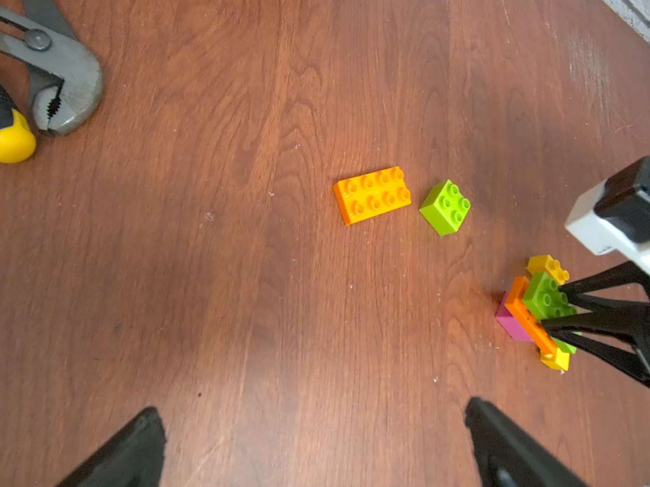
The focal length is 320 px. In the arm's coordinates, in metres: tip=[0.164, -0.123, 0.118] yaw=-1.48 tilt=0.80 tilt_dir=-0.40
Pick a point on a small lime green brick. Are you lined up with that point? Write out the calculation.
Small lime green brick: at (444, 207)
Going straight down, the gripper lands at: (238, 359)
Gap right in the image: about 0.164 m
Gap up in the image: about 0.108 m
Image right, in the arm's axes = (cos(yaw), sin(yaw)) = (cos(-1.48), sin(-1.48)) = (0.091, -0.996)
Image up, in the arm's axes = (-sin(yaw), cos(yaw)) = (0.996, 0.091)
Move = gap right * image right + gap up * image up = 0.164 * (0.091, -0.996) + 0.108 * (0.996, 0.091) = (0.122, -0.154) m
Goal = tip + move = (0.164, -0.123) + (0.122, -0.154) = (0.286, -0.277) m
Distance to move = sqrt(0.122^2 + (-0.154)^2) = 0.196 m
Lined up (within 0.02 m)? 0.196 >= 0.02, so no
